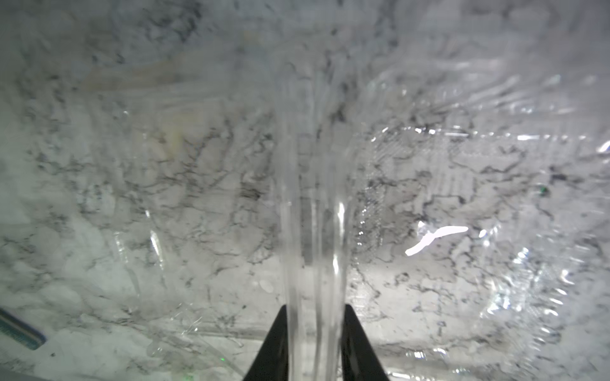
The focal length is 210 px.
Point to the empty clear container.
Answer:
[462,198]

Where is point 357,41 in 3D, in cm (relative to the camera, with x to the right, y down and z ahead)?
(1.9, -5.7, 8.5)

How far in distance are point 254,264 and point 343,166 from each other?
77 millimetres

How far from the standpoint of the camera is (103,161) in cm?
12.6

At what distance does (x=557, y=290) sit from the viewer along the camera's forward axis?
0.329 ft

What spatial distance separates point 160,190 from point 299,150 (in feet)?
0.29

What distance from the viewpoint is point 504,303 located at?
10.7 cm

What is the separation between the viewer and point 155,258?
0.468 ft

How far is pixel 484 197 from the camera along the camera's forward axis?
94 mm

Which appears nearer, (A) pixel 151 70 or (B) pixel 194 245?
(A) pixel 151 70

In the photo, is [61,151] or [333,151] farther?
[61,151]

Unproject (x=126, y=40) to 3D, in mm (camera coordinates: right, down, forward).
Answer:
(-88, -68, 101)

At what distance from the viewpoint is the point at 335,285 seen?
12.3 cm

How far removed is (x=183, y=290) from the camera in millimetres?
147

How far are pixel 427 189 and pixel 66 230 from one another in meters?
0.23

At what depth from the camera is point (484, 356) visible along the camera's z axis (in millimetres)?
119

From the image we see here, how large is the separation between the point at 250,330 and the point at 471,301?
0.14m

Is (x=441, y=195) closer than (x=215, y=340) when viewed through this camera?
Yes
